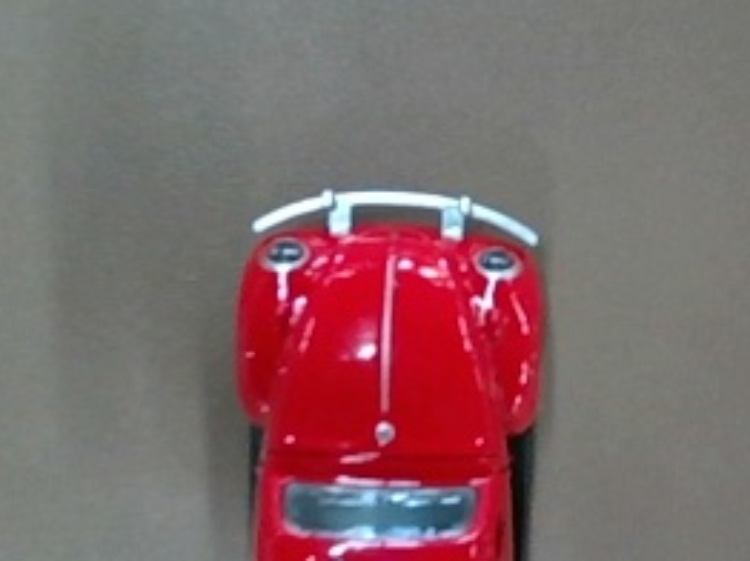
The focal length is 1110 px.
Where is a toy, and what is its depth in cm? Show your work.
Pixel: (393, 327)
Opposite edges: (257, 545), (517, 547)
Size in the image = sqrt((517 - 257)**2 + (547 - 545)**2) = 260 px
Physical size ~ 3.7 cm
Distance from the camera = focal length * physical size / size in the image = 1110 * 3.7 / 260 = 15.8 cm
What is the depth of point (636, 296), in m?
0.184
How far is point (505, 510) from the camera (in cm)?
16.2
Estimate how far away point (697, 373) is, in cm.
18.7
